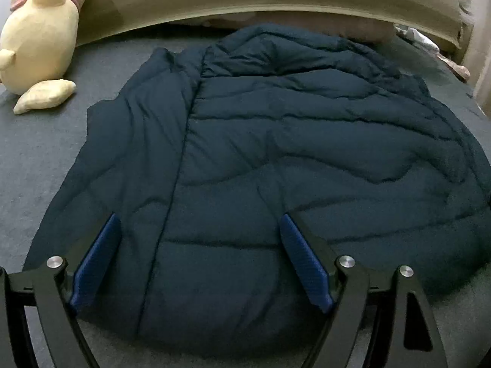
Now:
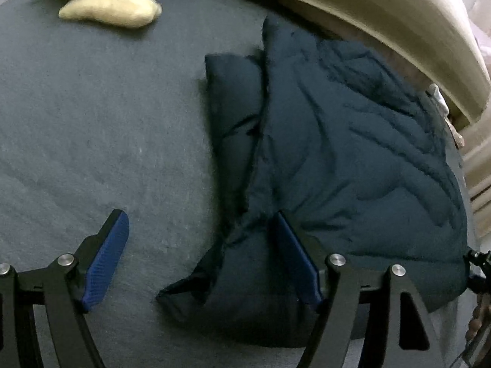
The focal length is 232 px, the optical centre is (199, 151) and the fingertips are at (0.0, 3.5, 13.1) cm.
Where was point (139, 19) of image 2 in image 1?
[53, 101]
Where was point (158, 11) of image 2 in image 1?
[71, 87]
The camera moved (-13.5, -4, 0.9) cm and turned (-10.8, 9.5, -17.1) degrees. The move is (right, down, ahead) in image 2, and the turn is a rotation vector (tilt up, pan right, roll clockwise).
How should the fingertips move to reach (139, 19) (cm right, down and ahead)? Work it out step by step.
Same point in image 1: (53, 101)
Lens distortion: too large to triangulate
Depth ≈ 19.6 cm
Right of the camera ≈ -5.9 cm
Down from the camera ≈ -12.9 cm
From the fingertips = (right, down, depth) - fingertips = (-5.9, -12.9, 19.6) - (0.0, 3.5, 13.1) = (-5.9, -16.4, 6.5) cm
Between the fingers? no
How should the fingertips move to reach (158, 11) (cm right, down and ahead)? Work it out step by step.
Same point in image 1: (71, 87)
Lens distortion: too large to triangulate
Depth ≈ 21.7 cm
Right of the camera ≈ -4.4 cm
Down from the camera ≈ -15.3 cm
From the fingertips = (right, down, depth) - fingertips = (-4.4, -15.3, 21.7) - (0.0, 3.5, 13.1) = (-4.4, -18.8, 8.6) cm
Between the fingers? no
